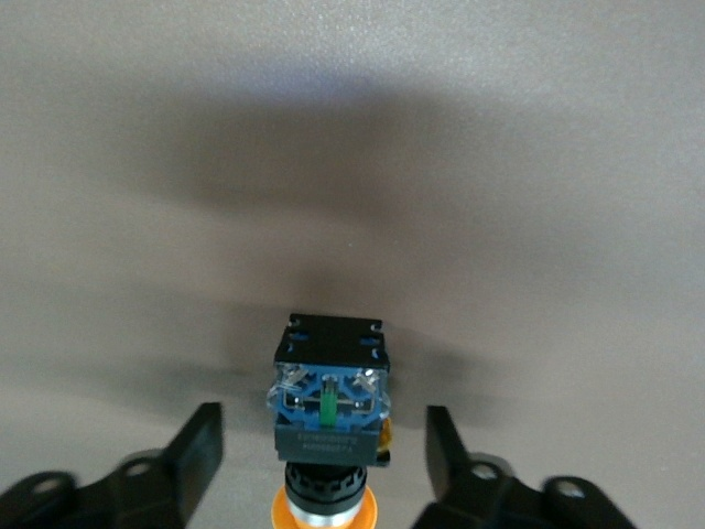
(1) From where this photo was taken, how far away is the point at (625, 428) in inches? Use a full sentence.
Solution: The point at (625, 428) has a depth from the camera of 6.5 in.
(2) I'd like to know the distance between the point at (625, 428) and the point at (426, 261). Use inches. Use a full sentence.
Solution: A straight line from the point at (625, 428) to the point at (426, 261) would be 4.3 in long.
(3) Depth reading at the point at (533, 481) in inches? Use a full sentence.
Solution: The point at (533, 481) is at a depth of 7.0 in.
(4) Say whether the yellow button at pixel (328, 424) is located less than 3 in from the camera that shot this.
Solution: No.
